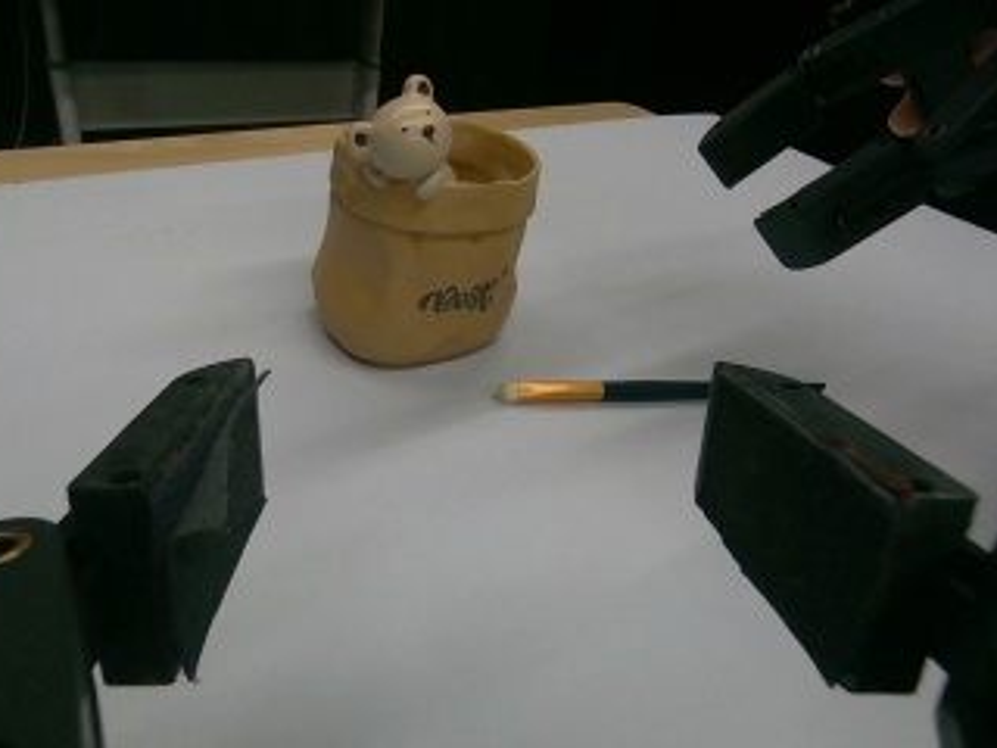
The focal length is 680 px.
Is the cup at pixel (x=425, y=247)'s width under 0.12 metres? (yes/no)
yes

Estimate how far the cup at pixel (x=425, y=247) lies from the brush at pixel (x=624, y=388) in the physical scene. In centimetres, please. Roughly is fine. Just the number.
10

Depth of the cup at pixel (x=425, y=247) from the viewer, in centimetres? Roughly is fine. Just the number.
24

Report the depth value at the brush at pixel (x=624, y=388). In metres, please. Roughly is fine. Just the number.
0.27

